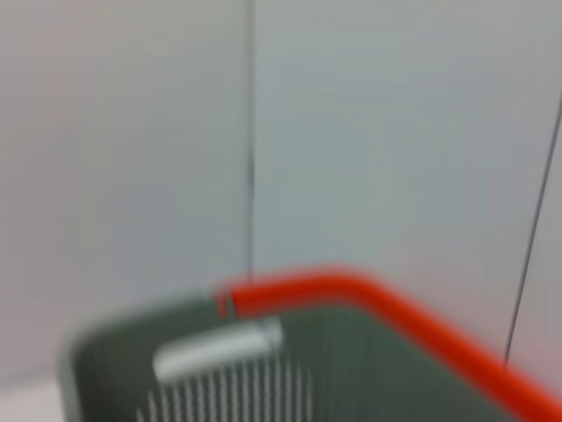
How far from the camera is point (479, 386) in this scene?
0.371m

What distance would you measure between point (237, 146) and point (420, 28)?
0.294 m

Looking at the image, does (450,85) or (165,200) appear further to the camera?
(165,200)

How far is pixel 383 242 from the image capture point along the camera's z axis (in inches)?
19.21

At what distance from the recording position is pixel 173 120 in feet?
1.989

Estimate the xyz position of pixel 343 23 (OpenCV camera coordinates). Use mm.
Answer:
(53, -174, 493)

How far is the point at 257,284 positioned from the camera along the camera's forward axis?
44.6cm

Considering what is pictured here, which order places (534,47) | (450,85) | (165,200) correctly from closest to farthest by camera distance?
(534,47)
(450,85)
(165,200)

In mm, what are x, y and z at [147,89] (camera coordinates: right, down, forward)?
(-151, -134, 581)

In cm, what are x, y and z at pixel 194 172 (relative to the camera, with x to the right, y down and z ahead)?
(-11.1, -4.7, 64.2)

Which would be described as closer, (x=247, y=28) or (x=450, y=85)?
(x=450, y=85)

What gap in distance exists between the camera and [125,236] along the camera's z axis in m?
0.634

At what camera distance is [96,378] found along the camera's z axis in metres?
0.374

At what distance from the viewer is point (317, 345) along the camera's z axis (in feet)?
1.572

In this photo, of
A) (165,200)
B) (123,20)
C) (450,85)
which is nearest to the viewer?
(450,85)

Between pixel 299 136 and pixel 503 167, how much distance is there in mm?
252

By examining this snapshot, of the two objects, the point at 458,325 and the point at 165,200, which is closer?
the point at 458,325

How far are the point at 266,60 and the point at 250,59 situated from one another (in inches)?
0.87

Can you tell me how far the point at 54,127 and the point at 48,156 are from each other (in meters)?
0.032

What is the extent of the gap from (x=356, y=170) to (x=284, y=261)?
0.189 metres

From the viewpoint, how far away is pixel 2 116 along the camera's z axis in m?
0.533

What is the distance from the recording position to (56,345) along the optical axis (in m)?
0.645

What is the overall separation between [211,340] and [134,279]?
0.836 feet
